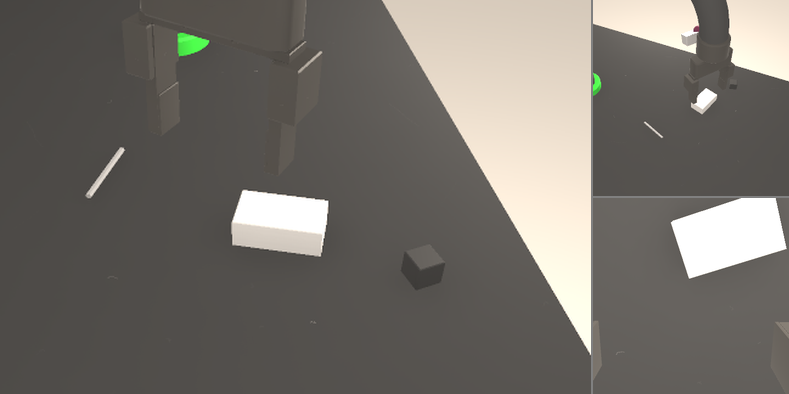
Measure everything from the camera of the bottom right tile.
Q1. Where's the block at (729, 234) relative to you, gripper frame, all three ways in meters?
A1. right by 0.029 / up by 0.045 / forward by 0.075

